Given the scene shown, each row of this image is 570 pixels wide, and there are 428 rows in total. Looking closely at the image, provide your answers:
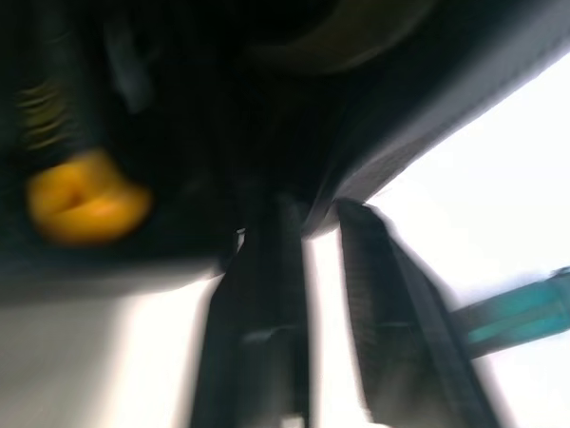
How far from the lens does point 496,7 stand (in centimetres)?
8.7

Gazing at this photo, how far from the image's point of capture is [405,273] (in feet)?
0.219

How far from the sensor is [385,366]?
6.3cm

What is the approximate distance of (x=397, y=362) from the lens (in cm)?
6.1

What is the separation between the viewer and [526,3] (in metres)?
0.087

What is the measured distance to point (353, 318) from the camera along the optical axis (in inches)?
2.78

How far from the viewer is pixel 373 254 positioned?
71mm

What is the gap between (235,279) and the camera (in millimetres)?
66

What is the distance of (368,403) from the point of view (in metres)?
0.071
